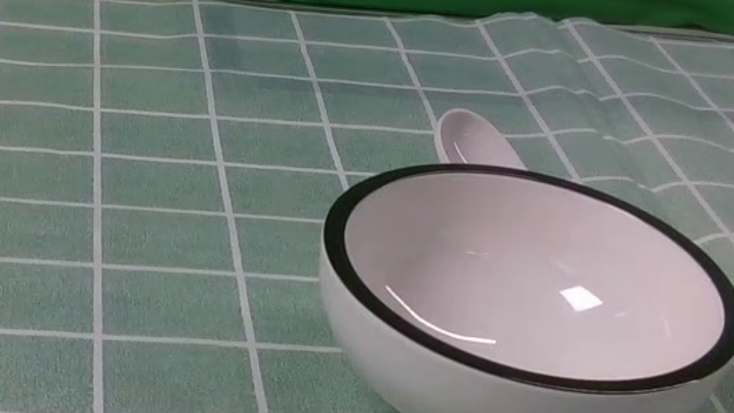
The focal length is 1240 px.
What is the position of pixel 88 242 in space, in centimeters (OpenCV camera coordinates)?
(-9.4, 1.2, 41.3)

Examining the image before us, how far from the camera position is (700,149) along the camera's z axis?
56.4 cm

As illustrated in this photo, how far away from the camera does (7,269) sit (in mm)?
389

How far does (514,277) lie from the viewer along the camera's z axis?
38.6 cm

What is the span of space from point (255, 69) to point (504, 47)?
134mm

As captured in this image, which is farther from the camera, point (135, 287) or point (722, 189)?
point (722, 189)

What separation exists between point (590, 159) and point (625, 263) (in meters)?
0.161

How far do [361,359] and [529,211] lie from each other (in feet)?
0.311

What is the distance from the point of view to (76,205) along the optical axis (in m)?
0.431

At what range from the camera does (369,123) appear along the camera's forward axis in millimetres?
535

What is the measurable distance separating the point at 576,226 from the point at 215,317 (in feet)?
0.374

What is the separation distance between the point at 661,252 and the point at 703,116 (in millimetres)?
239

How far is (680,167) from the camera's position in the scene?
21.35 inches

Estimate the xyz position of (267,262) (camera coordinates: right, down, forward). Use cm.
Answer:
(-3.4, 1.9, 42.5)

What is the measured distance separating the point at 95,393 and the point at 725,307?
0.173 meters

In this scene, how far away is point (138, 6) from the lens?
0.603 m

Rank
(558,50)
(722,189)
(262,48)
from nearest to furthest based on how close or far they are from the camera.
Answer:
(722,189)
(262,48)
(558,50)

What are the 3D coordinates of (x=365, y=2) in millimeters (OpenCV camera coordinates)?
(-2, -103, 645)

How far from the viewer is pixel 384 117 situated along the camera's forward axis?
0.541 m

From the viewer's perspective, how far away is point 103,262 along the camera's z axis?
40.5 cm

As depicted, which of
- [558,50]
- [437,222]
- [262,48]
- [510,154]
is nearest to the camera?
[437,222]

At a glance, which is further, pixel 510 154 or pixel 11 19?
pixel 11 19

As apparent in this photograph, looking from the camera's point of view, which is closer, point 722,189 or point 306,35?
point 722,189
